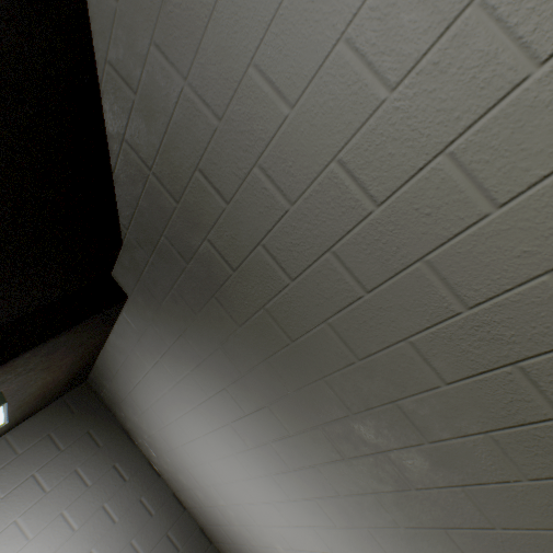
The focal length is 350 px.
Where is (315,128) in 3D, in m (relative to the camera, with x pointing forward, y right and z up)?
(0.87, 0.10, 0.38)

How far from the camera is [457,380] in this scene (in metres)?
0.95

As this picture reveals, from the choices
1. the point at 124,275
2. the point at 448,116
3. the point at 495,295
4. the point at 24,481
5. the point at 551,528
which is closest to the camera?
the point at 448,116

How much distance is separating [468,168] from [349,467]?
3.99ft

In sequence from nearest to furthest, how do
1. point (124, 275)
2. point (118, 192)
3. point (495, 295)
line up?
point (495, 295) < point (118, 192) < point (124, 275)

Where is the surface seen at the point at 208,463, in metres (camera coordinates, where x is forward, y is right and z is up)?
(2.28, -0.42, -1.17)

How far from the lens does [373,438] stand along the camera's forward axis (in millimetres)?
1259

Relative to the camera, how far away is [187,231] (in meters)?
1.36

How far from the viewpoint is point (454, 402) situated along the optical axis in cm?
99

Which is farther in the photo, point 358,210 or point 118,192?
point 118,192

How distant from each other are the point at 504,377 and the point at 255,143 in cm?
90

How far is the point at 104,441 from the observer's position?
9.60ft

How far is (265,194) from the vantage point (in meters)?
1.06

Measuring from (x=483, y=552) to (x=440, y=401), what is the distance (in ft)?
2.05

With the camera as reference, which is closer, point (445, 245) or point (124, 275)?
point (445, 245)

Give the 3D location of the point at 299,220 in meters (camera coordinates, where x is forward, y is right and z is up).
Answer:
(1.02, 0.07, 0.17)

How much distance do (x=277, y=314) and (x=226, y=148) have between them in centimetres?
59

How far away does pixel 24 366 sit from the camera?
5.60 ft

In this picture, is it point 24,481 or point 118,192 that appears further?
point 24,481

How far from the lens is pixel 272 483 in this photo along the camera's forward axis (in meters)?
1.89

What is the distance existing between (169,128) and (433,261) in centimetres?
94

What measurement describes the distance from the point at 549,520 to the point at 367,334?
703 millimetres

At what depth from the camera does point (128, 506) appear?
281 cm
